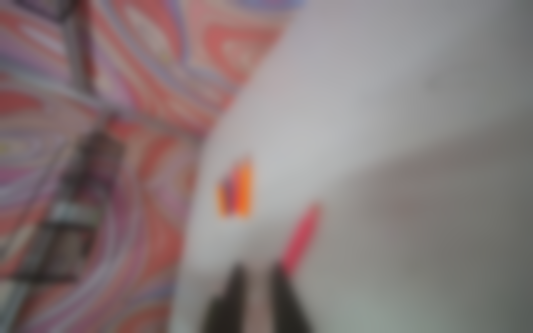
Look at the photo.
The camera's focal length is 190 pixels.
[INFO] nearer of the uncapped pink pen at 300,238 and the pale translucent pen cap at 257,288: the pale translucent pen cap
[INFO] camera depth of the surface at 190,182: 80.8 centimetres
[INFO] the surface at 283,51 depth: 41.7 centimetres
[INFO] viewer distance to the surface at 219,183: 49.9 centimetres
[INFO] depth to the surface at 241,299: 7.0 centimetres
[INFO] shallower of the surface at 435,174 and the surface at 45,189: the surface at 435,174
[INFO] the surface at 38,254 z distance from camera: 49.5 centimetres
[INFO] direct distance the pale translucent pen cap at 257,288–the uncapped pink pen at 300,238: 13.9 centimetres
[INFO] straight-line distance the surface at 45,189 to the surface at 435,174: 86.8 centimetres
